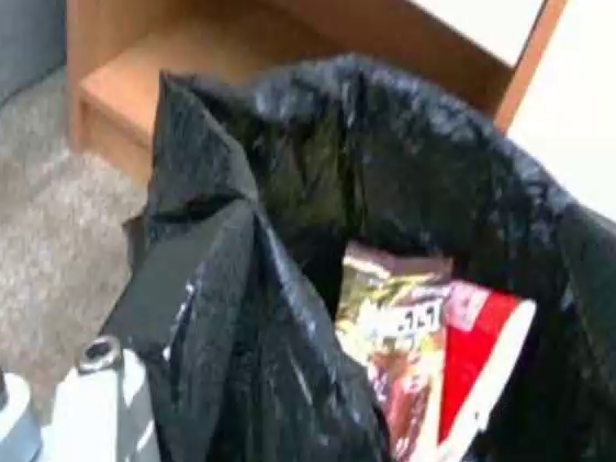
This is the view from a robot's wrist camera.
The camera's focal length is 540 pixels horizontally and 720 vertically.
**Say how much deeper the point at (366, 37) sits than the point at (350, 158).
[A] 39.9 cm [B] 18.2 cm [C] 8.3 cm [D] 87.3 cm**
A

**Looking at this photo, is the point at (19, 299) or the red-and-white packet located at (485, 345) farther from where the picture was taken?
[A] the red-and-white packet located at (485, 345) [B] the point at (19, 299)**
B

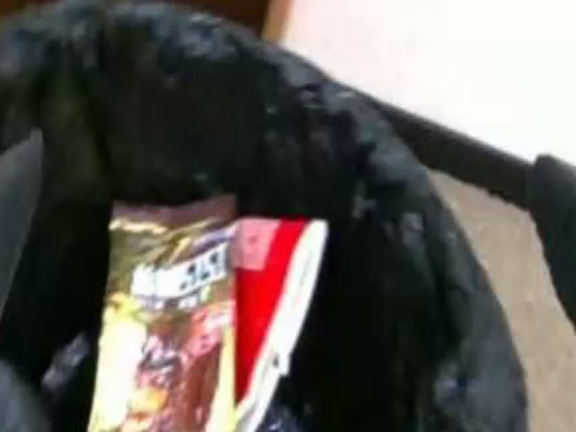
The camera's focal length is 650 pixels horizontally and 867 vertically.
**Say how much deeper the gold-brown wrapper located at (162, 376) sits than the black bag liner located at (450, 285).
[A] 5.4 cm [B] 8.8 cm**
A

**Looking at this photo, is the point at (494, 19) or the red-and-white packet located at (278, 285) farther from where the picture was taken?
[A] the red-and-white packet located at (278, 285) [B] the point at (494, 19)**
B

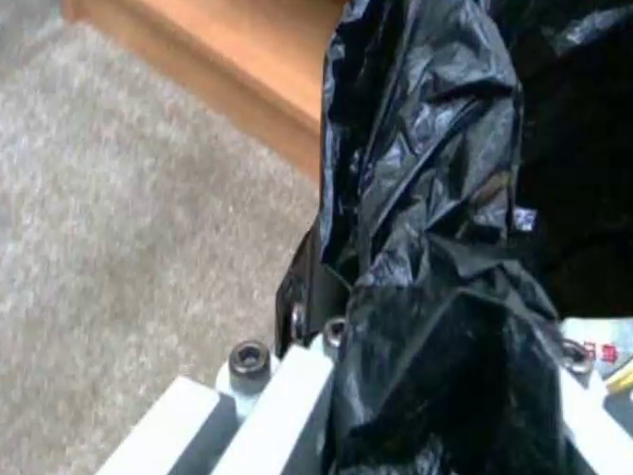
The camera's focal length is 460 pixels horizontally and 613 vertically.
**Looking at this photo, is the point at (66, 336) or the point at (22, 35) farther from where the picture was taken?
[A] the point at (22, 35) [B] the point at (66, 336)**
A

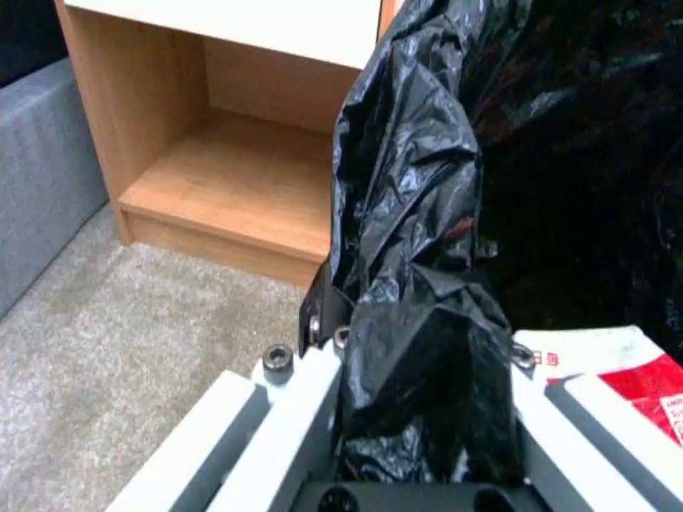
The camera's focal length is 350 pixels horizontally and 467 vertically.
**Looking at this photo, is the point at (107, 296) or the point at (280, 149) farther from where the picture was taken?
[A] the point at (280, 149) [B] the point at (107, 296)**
A

